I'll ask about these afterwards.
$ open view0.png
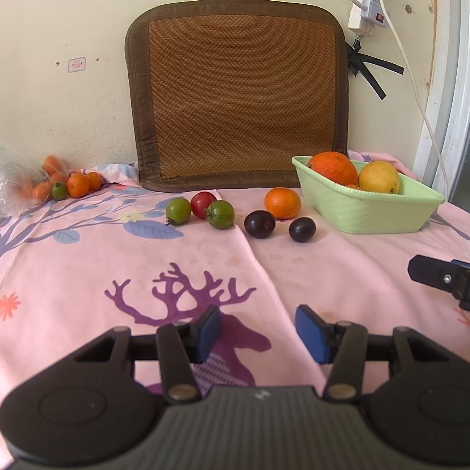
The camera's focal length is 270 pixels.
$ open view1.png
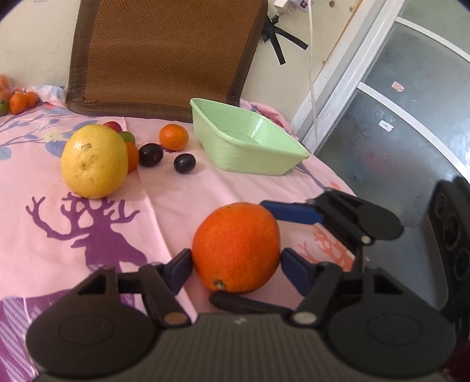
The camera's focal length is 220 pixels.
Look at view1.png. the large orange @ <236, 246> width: 2.2 inches
